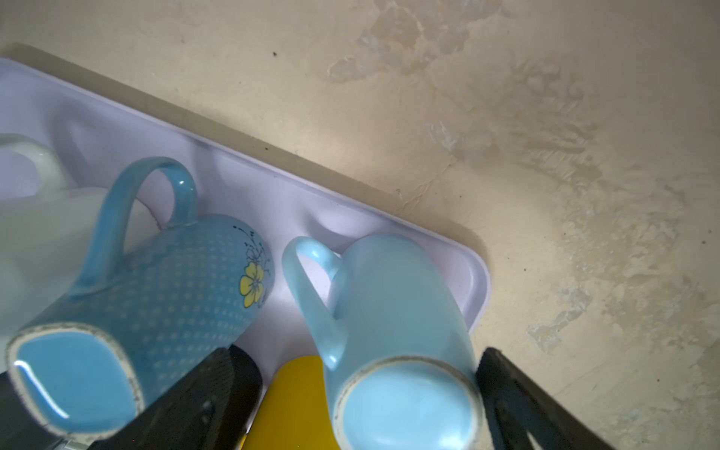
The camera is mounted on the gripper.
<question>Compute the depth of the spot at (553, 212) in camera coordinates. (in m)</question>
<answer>0.188 m</answer>
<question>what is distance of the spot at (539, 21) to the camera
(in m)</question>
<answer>0.162 m</answer>
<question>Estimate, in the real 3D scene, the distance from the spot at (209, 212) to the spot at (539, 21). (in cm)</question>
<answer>25.6 cm</answer>
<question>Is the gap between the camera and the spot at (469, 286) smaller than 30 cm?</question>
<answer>yep</answer>
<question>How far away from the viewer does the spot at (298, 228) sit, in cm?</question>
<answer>19.1 cm</answer>
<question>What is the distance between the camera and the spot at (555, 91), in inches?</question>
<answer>6.7 in</answer>
